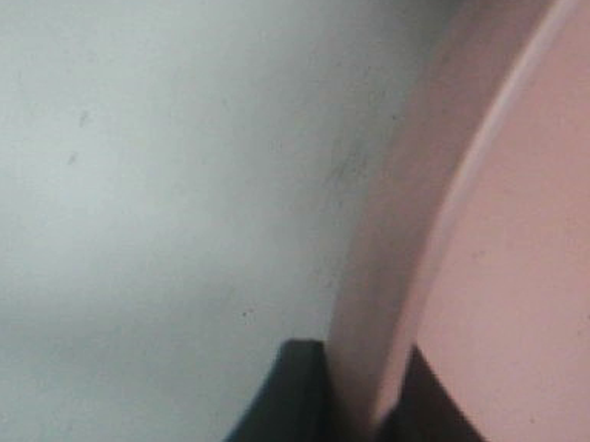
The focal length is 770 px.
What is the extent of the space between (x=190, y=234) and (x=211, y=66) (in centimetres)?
4.5

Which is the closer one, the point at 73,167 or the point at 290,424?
the point at 290,424

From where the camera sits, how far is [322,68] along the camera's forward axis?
21.6 cm

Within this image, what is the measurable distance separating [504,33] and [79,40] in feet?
0.403

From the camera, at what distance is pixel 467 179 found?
3.28 inches

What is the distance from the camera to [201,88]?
0.200 metres

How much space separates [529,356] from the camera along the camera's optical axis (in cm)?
13.9

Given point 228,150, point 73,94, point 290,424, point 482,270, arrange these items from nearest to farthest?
point 290,424
point 482,270
point 73,94
point 228,150

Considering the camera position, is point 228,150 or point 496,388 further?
point 228,150

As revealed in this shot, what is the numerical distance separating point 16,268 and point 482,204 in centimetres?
12.0

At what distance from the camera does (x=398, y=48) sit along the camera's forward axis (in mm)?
227

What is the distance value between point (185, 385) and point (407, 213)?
0.481 feet

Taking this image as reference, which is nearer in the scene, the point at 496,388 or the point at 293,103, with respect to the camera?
the point at 496,388

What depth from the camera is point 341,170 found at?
0.229m

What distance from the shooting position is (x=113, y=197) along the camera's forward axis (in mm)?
197

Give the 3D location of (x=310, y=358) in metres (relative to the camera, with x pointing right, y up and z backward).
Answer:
(0.002, -0.019, -0.108)

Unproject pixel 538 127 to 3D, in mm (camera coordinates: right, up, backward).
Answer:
(40, 15, -123)

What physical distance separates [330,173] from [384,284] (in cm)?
13.6

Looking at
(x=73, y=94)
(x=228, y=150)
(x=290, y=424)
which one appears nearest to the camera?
(x=290, y=424)

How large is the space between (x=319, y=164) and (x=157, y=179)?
0.160ft

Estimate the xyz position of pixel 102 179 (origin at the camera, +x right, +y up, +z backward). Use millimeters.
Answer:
(-48, 10, -195)

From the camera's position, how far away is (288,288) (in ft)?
0.759

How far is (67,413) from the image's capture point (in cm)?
20.8
